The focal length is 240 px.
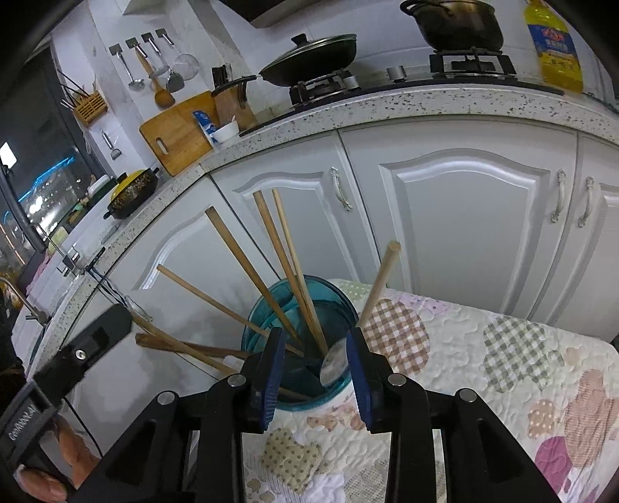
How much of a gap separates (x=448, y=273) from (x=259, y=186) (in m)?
0.520

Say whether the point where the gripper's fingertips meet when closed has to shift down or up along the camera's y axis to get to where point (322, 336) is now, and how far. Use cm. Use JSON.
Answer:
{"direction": "down", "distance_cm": 2.8}

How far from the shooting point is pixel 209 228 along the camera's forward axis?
67.1cm

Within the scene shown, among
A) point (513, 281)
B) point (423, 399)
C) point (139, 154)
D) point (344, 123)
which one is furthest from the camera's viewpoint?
point (139, 154)

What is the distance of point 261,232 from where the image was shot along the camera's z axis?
29.88 inches

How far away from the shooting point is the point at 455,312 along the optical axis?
0.278 m

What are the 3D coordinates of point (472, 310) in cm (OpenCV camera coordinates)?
(21.7, 4.8, 26.8)

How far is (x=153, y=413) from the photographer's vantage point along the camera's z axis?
54mm

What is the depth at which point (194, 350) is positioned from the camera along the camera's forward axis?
17.2cm

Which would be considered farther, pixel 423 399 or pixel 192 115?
pixel 192 115

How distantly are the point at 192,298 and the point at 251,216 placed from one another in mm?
311

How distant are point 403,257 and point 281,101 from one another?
898 millimetres

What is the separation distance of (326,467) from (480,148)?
0.490 meters

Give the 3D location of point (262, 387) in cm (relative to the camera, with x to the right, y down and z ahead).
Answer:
(-1.7, 3.9, 7.5)

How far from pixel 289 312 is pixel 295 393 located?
0.088 metres

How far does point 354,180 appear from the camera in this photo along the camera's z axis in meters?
0.449

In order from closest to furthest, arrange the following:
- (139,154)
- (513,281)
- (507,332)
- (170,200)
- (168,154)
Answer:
1. (507,332)
2. (513,281)
3. (170,200)
4. (168,154)
5. (139,154)

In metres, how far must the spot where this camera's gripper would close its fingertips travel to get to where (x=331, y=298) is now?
0.099

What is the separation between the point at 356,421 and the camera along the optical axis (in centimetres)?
24.0

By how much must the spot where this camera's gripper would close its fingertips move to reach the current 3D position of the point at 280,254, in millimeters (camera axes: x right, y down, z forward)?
(-31, -56, 92)

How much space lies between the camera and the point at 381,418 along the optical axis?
6.7 cm

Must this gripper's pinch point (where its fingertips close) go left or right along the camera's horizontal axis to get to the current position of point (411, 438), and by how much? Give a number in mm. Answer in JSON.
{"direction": "right", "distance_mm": 28}

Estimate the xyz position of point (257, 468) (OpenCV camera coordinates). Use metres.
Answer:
(-0.070, 0.251, 0.229)

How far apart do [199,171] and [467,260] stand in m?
0.729

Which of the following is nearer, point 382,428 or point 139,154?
point 382,428

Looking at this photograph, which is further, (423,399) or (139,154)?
(139,154)

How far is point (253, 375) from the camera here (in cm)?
8.3
